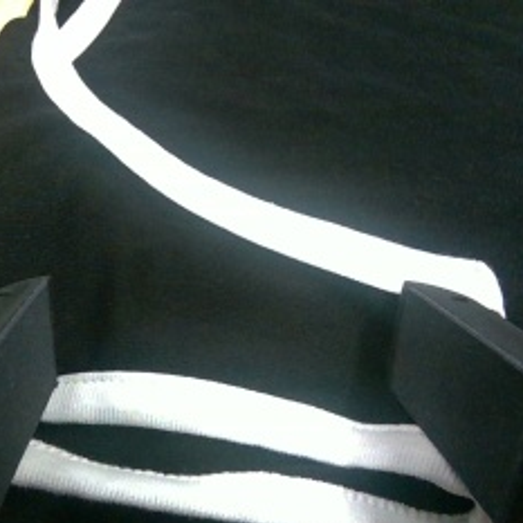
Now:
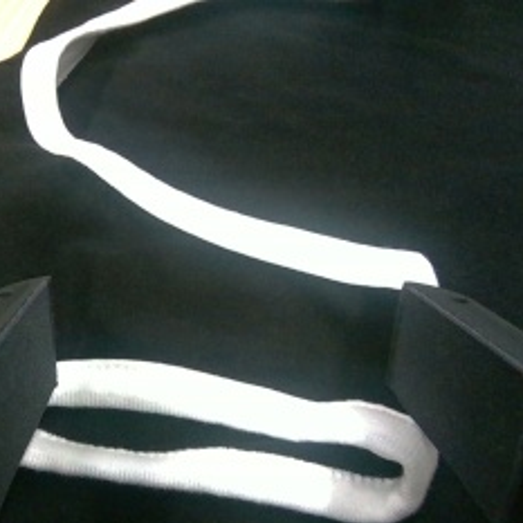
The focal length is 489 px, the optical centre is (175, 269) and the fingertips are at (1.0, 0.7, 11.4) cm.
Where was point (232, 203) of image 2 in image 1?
[268, 194]
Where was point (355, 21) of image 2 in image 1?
[399, 3]
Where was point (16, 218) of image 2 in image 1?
[32, 210]
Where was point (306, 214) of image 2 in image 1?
[351, 212]
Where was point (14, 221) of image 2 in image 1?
[30, 212]
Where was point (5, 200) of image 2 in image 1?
[21, 189]
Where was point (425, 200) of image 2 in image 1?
[482, 201]
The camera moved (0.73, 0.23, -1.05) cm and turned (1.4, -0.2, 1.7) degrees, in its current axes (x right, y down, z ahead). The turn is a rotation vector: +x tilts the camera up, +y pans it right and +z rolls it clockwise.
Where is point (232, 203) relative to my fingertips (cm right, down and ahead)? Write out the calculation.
Match in image 1: (268, 194)
Lens distortion: small
With the camera's turn undone = (268, 194) rotated by (-1.4, 0.2, -1.7) degrees = (267, 203)
Shift in x = 267 − 232 = 35 px
Pixels from centre = 267 − 175 = 92 px
Depth = (focal length × move right − pixels from centre × move ahead) / shift = (489 × 0.73 − 92 × (-1.05)) / 35 = (356.97 − (-96.6)) / 35 = 453.57 / 35 = 13.0 cm
Right of the camera = (x − centre x) × depth / focal length = (232 − 175) × 13.0 / 489 = 1.5 cm
Down from the camera = (y − centre y) × depth / focal length = (203 − 269) × 13.0 / 489 = -1.8 cm
From the fingertips = (right, down, depth) − fingertips = (1.5, -1.8, 13.0) − (1.0, 0.7, 11.4) = (0.5, -2.5, 1.6) cm
Would closing now pinch that exact spot? no
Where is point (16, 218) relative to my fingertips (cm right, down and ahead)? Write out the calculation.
Match in image 1: (32, 210)
Lens distortion: small
With the camera's turn undone = (32, 210) rotated by (-1.4, 0.2, -1.7) degrees = (33, 226)
Shift in x = 33 − 16 = 17 px
Pixels from centre = 33 − 175 = -142 px
Depth = (focal length × move right − pixels from centre × move ahead) / shift = (489 × 0.73 − (-142) × (-1.05)) / 17 = (356.97 − 149.1) / 17 = 207.87 / 17 = 12.2 cm
Right of the camera = (x − centre x) × depth / focal length = (16 − 175) × 12.2 / 489 = -4.0 cm
Down from the camera = (y − centre y) × depth / focal length = (218 − 269) × 12.2 / 489 = -1.3 cm
From the fingertips = (right, down, depth) − fingertips = (-4.0, -1.3, 12.2) − (1.0, 0.7, 11.4) = (-5.0, -2.0, 0.8) cm
Would closing now pinch that exact spot? maybe
